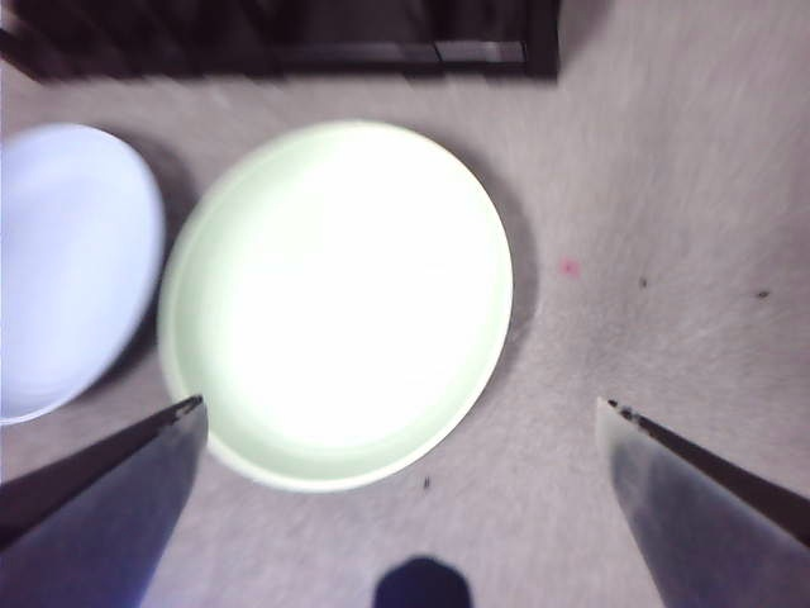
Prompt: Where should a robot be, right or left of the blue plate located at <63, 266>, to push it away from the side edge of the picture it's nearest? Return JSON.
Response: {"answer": "left"}

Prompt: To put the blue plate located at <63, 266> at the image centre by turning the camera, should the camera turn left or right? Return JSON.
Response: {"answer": "left"}

